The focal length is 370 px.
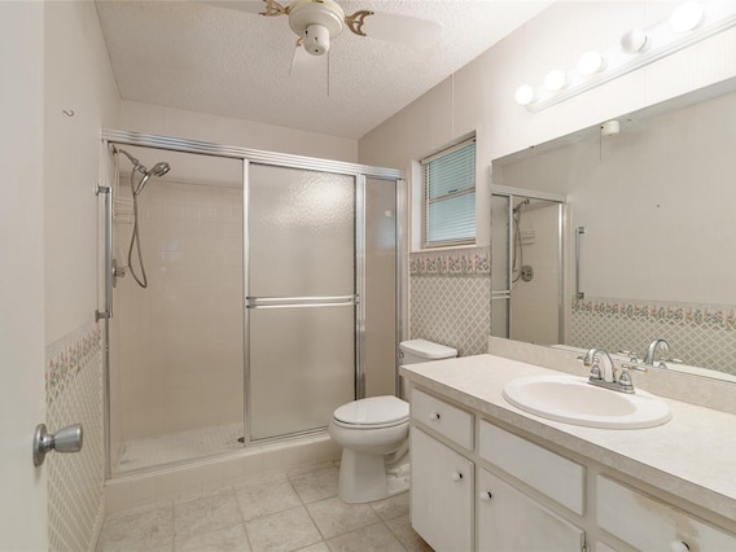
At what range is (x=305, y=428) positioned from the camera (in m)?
2.50

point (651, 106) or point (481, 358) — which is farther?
point (481, 358)

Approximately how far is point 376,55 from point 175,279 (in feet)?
6.73

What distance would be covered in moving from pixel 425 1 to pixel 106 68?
1.75 metres

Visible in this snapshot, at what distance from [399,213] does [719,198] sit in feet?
6.09

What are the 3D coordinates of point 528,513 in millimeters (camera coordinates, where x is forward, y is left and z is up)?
(1103, -479, -711)

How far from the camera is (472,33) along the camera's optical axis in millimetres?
1896

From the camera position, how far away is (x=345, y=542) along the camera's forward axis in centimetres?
173

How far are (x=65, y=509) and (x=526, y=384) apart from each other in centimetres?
168

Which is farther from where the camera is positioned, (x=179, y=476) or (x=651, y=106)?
(x=179, y=476)

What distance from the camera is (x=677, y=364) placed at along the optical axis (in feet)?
4.14

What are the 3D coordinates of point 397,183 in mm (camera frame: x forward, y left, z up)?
(2772, -220, 694)

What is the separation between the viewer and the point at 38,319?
689 millimetres

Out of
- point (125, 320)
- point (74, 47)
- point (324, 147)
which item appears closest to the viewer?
point (74, 47)

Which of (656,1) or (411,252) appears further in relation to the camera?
(411,252)

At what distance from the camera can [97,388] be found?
1871mm

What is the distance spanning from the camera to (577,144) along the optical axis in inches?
62.2

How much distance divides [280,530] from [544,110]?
238cm

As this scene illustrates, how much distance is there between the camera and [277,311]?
7.90 feet

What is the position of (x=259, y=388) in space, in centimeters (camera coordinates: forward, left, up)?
(238, 69, -72)

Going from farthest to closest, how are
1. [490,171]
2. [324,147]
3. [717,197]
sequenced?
[324,147] → [490,171] → [717,197]

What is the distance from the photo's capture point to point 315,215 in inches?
98.9

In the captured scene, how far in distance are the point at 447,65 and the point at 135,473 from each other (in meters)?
2.92
